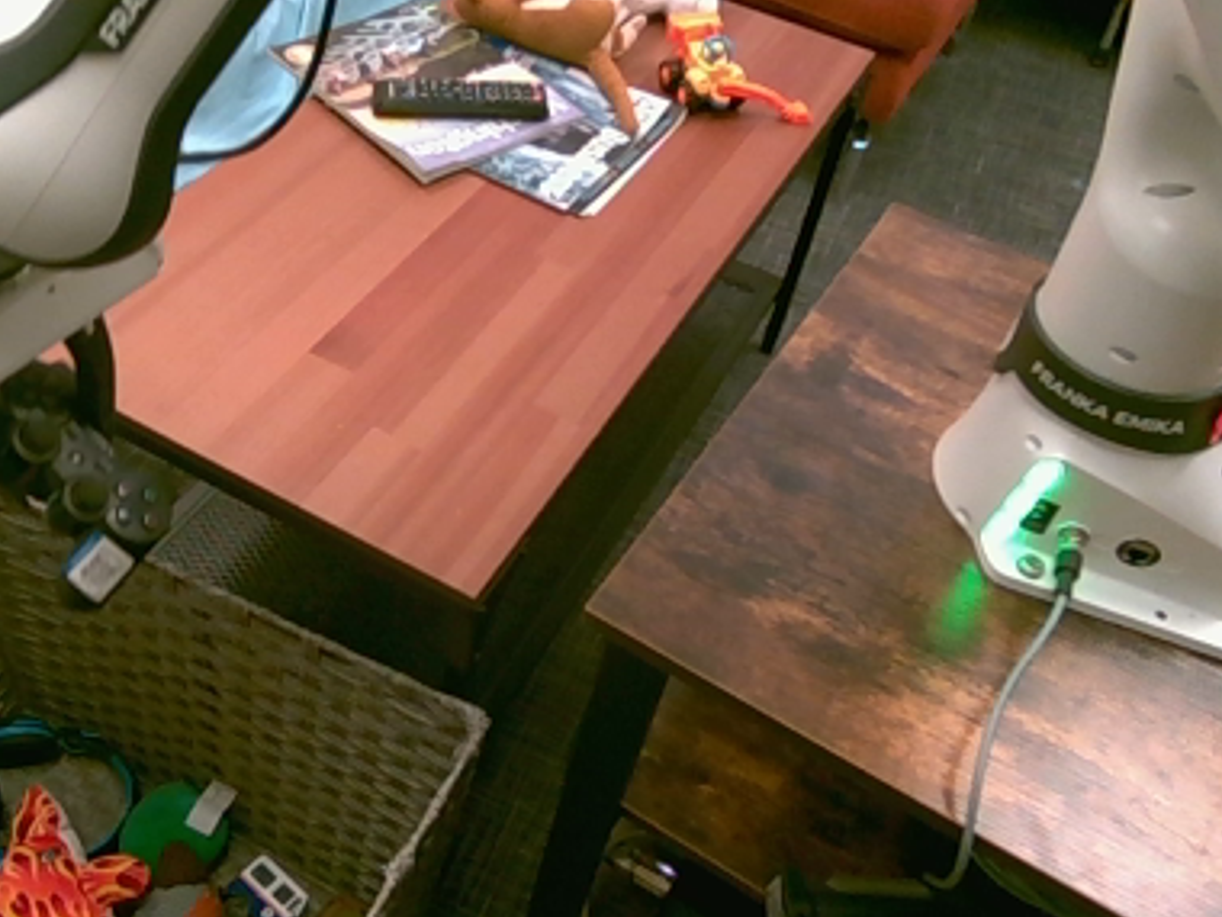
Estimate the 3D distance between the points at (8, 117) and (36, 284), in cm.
21.3
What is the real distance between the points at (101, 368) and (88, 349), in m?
0.02
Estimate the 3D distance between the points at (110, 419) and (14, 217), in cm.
29.0
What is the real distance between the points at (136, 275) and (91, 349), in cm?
5.1
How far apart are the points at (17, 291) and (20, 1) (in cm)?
19.3
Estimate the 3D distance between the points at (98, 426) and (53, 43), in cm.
35.0
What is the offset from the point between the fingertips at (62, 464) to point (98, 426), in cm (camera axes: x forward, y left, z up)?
0.6, -2.0, 2.4
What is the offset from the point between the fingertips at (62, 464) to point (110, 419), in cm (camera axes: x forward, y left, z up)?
0.0, -2.9, 2.7
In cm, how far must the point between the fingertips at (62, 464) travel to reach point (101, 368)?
7.0
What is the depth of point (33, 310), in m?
0.68
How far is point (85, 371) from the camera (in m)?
0.74
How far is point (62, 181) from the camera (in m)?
0.48
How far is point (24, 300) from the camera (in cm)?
67.1
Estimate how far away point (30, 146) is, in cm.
47.7
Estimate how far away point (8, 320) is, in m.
0.67
